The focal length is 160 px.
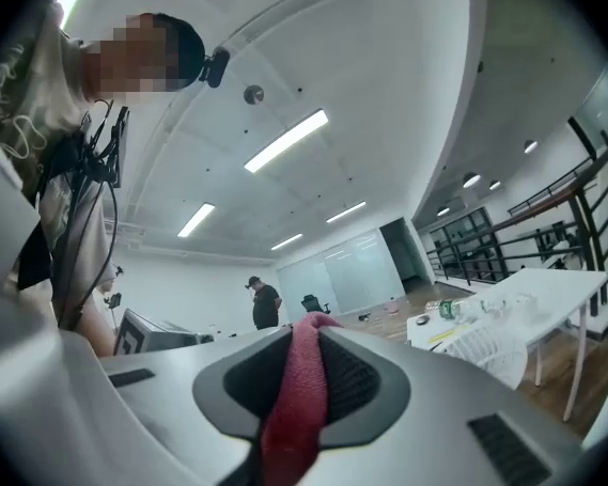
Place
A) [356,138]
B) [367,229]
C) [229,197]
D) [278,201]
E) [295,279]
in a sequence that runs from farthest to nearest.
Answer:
[295,279] > [367,229] > [278,201] > [229,197] > [356,138]

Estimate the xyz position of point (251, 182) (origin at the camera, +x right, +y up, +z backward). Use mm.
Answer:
(-1157, 1347, -3323)

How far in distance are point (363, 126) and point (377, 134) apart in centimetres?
46.0

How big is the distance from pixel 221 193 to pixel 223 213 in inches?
31.30

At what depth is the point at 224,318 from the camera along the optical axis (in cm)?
422.6

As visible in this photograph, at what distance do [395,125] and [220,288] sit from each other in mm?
6005

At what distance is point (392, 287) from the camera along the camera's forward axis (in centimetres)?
441.7

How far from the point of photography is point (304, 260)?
19.515 ft

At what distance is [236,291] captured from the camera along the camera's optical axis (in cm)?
496.1

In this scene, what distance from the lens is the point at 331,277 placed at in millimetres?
5382

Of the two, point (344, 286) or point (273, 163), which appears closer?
point (273, 163)

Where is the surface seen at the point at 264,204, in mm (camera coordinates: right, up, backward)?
(-1090, 1062, -4282)

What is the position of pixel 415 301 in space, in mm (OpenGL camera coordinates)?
(2553, -1356, -3131)

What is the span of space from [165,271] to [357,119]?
18.666ft

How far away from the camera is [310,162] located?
10.844 feet

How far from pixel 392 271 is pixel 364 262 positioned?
3.017 ft

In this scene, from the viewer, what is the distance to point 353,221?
522.8 cm

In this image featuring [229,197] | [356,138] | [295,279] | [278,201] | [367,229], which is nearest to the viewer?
[356,138]

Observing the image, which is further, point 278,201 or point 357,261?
point 357,261

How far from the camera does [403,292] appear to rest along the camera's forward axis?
166.72 inches

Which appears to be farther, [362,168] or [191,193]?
[362,168]

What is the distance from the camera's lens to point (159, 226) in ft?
11.377

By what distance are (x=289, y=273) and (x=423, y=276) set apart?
4.784 metres
